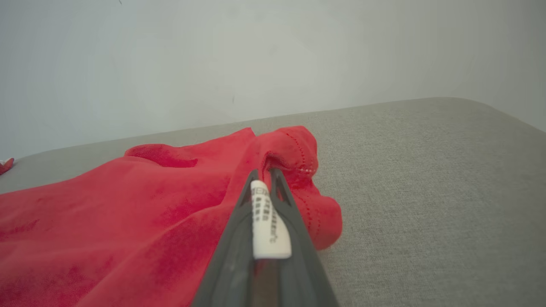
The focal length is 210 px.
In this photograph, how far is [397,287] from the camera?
13.2cm

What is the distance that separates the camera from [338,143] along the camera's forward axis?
0.270 meters

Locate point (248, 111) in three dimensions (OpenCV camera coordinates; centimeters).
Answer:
(-7.3, -16.0, 56.1)

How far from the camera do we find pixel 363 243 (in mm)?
158

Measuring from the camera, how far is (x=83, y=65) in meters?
0.498

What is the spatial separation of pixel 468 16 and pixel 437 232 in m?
0.549

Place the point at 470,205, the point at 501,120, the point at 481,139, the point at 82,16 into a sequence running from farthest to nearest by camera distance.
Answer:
the point at 82,16, the point at 501,120, the point at 481,139, the point at 470,205

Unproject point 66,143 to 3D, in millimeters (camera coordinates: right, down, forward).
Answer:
(-660, -83, 625)

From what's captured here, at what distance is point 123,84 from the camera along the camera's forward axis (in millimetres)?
524

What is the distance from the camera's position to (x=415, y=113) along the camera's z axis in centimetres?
32.5

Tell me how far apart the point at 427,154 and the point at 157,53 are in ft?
1.902

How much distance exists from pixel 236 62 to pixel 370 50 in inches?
12.30

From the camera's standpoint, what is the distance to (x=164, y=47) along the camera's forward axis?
18.73 inches

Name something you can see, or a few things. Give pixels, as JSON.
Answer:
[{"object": "red fabric", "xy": [294, 161]}, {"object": "white printed label", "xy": [267, 221]}]

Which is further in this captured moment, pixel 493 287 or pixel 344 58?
pixel 344 58

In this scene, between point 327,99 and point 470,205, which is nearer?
point 470,205

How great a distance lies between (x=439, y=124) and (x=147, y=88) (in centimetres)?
63.2

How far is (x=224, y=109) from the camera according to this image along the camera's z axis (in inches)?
22.03
